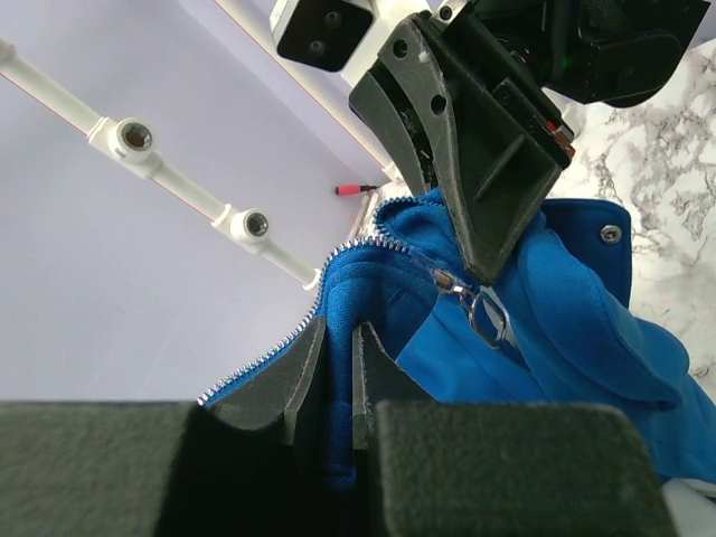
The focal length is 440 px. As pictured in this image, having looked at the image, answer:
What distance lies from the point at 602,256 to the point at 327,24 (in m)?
0.206

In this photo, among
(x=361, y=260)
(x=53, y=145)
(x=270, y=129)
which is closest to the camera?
(x=361, y=260)

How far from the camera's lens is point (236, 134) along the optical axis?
0.835m

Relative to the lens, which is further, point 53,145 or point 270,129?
point 270,129

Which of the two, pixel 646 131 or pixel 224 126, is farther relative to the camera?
pixel 224 126

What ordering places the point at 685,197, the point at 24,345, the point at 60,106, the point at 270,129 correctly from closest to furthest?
the point at 60,106
the point at 685,197
the point at 24,345
the point at 270,129

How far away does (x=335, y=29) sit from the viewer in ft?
0.732

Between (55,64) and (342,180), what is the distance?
56.5 cm

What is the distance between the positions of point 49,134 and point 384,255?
67.4 cm

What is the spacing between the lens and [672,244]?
0.467m

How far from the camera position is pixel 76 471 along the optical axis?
1.23 inches

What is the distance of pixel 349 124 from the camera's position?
872mm

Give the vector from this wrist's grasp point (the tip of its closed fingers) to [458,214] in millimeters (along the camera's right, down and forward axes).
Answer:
(45, -43, 26)

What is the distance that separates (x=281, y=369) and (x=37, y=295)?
62.1 cm

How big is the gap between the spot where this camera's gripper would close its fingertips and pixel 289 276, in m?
0.721

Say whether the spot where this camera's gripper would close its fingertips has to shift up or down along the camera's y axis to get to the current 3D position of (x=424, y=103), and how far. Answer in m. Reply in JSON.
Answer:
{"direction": "up", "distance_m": 0.094}

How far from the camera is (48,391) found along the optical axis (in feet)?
1.825

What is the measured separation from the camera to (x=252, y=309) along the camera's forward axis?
0.787 metres

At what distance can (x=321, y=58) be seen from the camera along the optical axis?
236 millimetres

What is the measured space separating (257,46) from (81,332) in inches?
23.39

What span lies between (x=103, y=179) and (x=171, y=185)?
0.251 metres

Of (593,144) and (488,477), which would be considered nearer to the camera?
(488,477)

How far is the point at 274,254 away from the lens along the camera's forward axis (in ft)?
1.811

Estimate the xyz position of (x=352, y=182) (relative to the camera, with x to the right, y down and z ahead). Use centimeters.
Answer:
(-2.1, -21.5, 103.9)

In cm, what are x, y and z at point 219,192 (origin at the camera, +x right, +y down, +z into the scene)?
(-25.6, -14.6, 78.9)

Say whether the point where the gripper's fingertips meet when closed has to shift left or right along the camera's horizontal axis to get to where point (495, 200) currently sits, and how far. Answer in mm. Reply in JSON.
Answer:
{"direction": "right", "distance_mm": 64}

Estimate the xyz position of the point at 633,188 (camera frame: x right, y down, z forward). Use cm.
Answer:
(33.9, -10.6, 54.0)
